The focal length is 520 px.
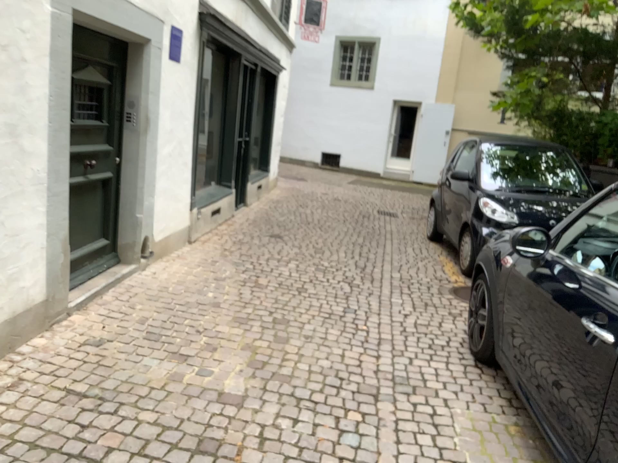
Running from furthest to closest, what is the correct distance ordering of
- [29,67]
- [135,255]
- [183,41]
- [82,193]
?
[183,41]
[135,255]
[82,193]
[29,67]

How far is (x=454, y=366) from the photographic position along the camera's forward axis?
10.9 feet

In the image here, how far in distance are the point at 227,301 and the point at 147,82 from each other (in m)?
1.91

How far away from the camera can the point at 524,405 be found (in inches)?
113

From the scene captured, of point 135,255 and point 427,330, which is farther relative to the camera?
point 135,255

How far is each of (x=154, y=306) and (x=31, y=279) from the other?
0.92 meters

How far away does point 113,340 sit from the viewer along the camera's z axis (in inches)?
121

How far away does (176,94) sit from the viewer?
4.84 metres

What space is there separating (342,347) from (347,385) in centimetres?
51

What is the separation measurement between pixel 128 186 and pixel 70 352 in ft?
5.75

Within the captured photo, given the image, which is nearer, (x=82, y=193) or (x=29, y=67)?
(x=29, y=67)

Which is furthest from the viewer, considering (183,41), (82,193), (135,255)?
(183,41)

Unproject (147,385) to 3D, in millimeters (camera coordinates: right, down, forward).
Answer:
(-799, 786, 2639)

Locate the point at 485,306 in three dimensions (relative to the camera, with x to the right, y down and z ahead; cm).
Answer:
(118, 48, 336)

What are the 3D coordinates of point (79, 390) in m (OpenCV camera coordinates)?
(-1.09, 0.77, 2.51)

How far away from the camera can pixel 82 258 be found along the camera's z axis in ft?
12.4

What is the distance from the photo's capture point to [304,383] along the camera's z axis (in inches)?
114

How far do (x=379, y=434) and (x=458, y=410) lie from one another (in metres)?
0.55

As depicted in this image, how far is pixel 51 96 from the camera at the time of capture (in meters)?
2.88

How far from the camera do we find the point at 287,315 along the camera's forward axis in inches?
152

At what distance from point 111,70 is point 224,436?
2868 mm

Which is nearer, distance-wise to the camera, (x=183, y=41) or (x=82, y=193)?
(x=82, y=193)

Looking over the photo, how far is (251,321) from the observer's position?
3.66 m
